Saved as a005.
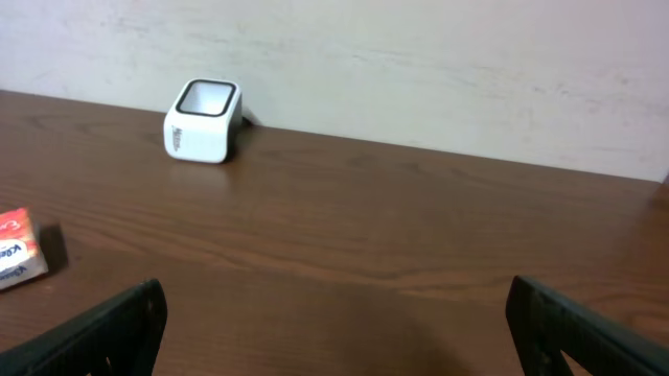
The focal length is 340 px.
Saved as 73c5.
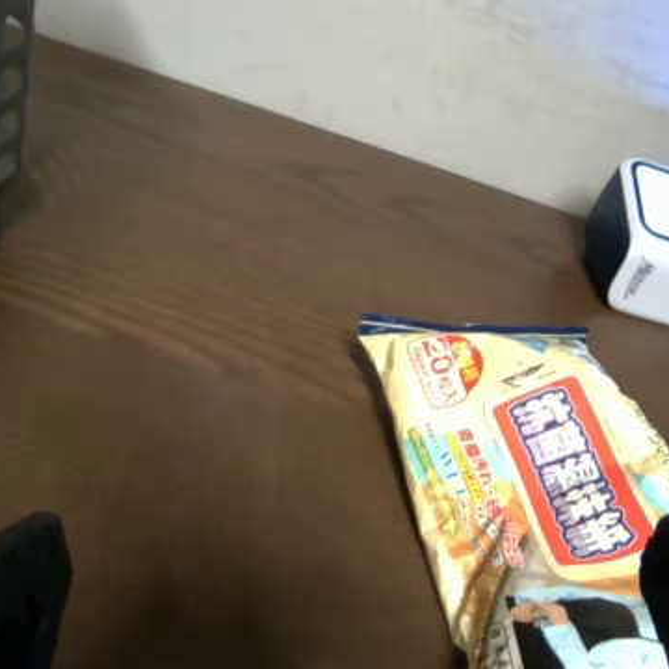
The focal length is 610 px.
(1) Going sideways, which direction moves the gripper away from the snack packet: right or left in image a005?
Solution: right
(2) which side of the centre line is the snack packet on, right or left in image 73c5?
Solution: right
